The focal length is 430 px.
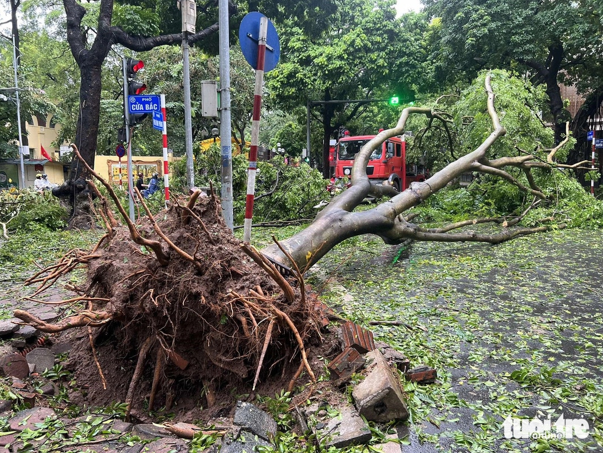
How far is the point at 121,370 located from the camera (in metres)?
3.14

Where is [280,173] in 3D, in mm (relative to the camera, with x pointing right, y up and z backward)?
(-485, 1222, -9941)

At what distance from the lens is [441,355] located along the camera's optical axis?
10.4ft

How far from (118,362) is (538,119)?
10.0 meters

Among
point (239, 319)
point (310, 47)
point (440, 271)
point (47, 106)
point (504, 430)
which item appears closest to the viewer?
point (504, 430)

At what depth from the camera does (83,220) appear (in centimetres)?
1008

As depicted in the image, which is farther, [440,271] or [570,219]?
[570,219]

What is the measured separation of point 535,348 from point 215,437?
2438 millimetres

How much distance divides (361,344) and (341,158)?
15.6 meters

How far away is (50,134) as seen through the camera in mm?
38675

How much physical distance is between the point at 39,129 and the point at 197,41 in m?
32.5

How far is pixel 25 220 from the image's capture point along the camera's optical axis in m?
9.55

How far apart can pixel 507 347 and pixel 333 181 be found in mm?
12038

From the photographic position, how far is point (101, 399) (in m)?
2.96

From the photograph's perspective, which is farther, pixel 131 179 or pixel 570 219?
pixel 570 219

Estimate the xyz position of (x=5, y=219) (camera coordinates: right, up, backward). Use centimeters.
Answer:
(-683, 16, -987)

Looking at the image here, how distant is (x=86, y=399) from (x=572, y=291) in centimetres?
478

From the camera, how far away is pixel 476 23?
54.1 feet

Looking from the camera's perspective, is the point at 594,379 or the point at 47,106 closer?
the point at 594,379

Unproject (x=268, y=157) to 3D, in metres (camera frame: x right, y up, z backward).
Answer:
(-1.25, 2.59, -16.15)

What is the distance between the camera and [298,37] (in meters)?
19.8

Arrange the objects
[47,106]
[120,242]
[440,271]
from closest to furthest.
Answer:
[120,242], [440,271], [47,106]

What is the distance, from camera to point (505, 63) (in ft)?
57.0
